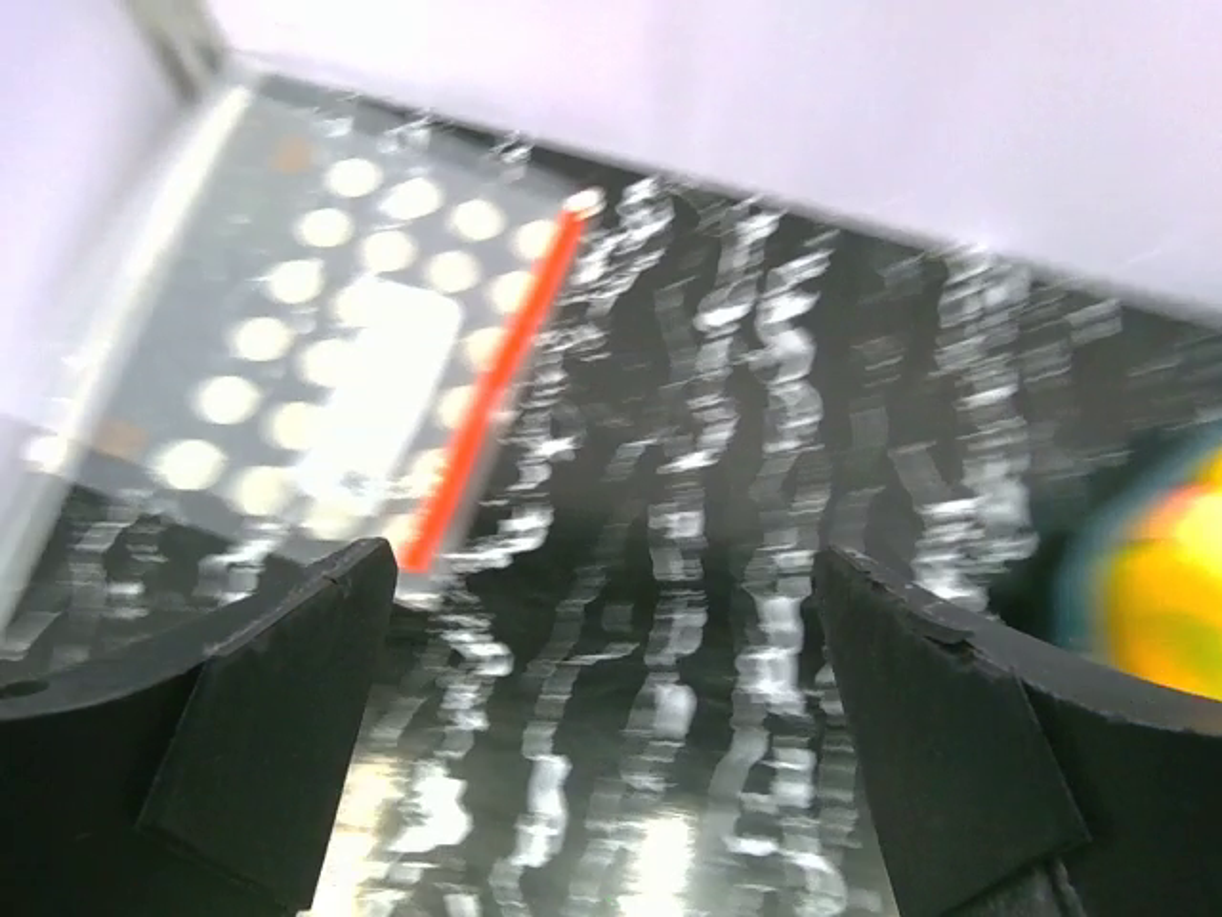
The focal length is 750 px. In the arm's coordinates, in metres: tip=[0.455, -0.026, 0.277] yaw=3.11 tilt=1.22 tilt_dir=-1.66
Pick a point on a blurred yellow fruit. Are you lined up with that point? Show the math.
Blurred yellow fruit: pixel (1165, 575)
Going straight down, the gripper lands at: (534, 671)
Gap right in the image ≈ 0.296 m
Gap up in the image ≈ 0.042 m
Image right, in the arm's axes = (cos(yaw), sin(yaw)) = (cos(3.11), sin(3.11)) = (-1.000, 0.032)
Image up, in the arm's axes = (-sin(yaw), cos(yaw)) = (-0.032, -1.000)
Move = gap right × image right + gap up × image up = 0.296 × (-1.000, 0.032) + 0.042 × (-0.032, -1.000) = (-0.297, -0.033) m
Target = tip + move = (0.455, -0.026) + (-0.297, -0.033) = (0.158, -0.059) m
Length of the move = √((-0.297)² + (-0.033)²) = 0.299 m
Lined up (within 0.02 m)? 0.299 ≥ 0.02, so no
